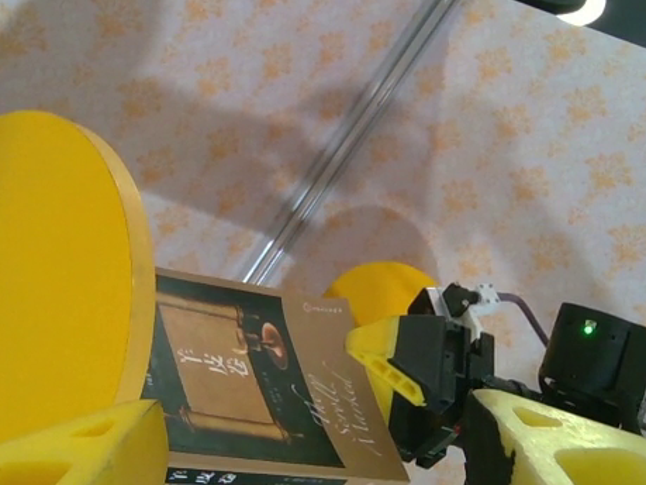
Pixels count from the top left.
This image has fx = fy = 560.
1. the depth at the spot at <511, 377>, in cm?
Looks like 70.7 centimetres.
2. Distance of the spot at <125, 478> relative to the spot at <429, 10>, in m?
Looks like 0.850 metres.
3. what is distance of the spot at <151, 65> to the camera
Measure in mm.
Approximately 565 millimetres.
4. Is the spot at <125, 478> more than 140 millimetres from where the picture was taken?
no
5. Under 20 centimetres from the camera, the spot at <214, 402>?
no
